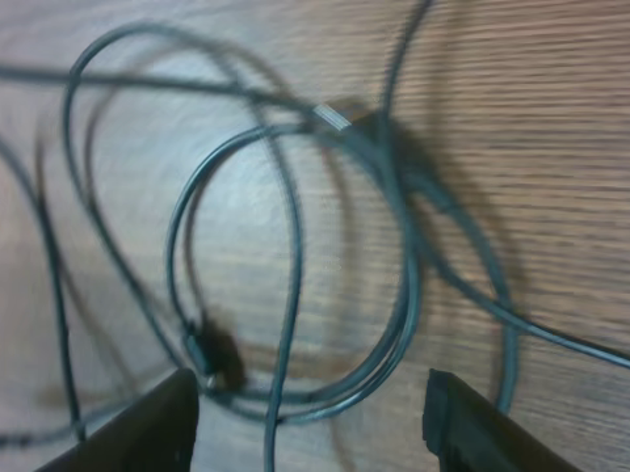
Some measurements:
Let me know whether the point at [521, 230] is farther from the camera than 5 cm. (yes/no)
Yes.
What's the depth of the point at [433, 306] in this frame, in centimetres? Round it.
Around 13 cm.
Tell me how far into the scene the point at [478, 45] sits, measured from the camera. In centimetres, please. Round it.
Around 12 cm.
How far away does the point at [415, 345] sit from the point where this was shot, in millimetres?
Around 138 mm.
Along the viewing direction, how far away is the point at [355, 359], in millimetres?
Around 146 mm.
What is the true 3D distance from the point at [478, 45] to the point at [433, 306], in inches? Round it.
Around 3 in.
